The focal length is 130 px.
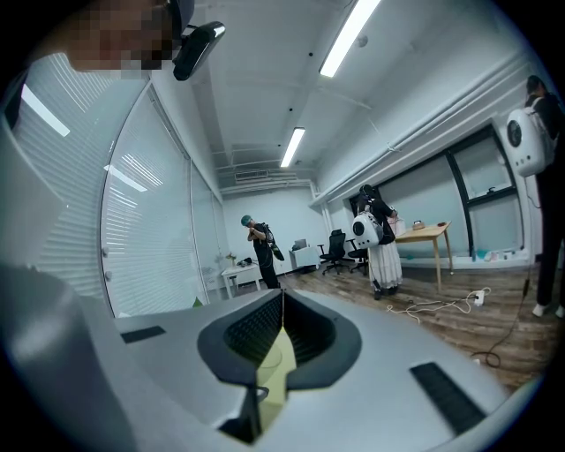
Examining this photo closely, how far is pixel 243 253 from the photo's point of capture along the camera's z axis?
328.2 centimetres

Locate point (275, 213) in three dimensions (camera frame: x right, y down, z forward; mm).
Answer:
(-211, -247, 3650)

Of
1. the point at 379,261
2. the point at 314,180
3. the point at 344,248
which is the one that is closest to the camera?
the point at 379,261

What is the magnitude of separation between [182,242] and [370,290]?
2.375 metres

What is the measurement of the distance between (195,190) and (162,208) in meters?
0.844

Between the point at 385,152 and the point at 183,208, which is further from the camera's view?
the point at 385,152

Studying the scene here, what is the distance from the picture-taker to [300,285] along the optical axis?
2548 mm

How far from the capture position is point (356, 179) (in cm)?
255.2

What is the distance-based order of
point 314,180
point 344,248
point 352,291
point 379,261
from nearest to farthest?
point 379,261 < point 352,291 < point 344,248 < point 314,180

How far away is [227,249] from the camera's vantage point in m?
2.941

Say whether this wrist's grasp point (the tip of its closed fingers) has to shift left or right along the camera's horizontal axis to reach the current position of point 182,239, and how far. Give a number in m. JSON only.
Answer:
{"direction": "left", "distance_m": 0.885}

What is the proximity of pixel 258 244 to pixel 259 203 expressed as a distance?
1.660 metres

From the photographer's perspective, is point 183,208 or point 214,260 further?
point 214,260

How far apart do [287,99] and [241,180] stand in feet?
6.711

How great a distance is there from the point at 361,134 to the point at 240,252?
3794mm

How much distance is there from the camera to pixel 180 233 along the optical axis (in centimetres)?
99.3

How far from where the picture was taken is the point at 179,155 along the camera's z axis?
44.33 inches

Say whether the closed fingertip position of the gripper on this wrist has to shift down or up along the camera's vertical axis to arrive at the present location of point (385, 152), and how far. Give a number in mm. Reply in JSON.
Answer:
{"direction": "up", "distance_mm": 1062}

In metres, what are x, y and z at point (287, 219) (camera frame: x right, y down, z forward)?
(0.106, -0.077, 3.685)

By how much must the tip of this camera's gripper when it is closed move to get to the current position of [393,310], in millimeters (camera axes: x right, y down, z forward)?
(1179, 891, 922)

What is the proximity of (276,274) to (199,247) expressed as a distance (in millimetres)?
2466

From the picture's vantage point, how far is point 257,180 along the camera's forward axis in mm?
3320

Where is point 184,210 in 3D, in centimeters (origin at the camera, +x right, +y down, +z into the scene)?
(-97.8, -11.4, 113.4)

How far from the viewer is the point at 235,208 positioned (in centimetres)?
344.4

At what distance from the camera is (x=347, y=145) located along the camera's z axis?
2519 mm

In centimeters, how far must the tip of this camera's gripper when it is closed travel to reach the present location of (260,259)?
222.1

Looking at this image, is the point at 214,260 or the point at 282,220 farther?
the point at 282,220
